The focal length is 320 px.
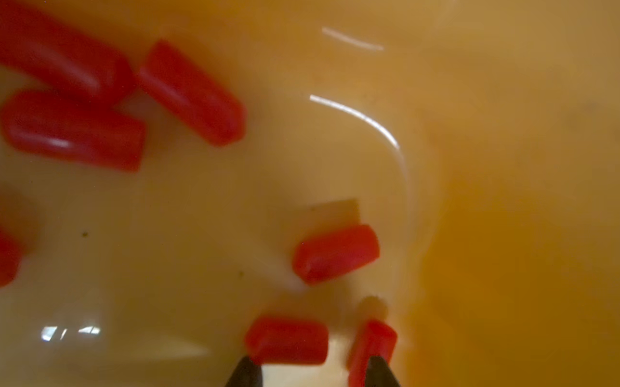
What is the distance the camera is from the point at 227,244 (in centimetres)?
8.5

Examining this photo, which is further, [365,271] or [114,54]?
[365,271]

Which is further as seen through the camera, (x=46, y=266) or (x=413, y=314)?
(x=413, y=314)

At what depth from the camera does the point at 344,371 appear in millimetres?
109

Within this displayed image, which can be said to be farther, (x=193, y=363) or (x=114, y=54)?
(x=193, y=363)

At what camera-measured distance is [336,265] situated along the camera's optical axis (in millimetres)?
90

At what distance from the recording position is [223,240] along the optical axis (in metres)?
0.085

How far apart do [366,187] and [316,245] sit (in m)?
0.022

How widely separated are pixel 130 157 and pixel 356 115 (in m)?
0.055

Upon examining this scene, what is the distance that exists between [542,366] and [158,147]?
9.9 centimetres

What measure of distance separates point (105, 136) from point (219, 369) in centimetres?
6.7

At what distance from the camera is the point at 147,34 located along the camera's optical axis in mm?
67

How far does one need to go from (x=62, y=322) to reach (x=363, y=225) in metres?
0.079

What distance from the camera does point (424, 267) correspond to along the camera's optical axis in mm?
102

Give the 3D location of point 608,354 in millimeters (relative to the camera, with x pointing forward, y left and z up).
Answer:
(63, -59, -30)

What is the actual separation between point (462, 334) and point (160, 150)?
9.2 centimetres

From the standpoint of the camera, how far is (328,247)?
8.9 centimetres

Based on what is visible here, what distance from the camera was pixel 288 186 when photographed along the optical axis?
0.283ft

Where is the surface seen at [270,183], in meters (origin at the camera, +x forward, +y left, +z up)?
(0.085, 0.010, 0.002)

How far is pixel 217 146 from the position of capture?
78 millimetres

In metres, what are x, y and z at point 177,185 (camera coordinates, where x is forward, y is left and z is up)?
(0.077, 0.032, 0.002)
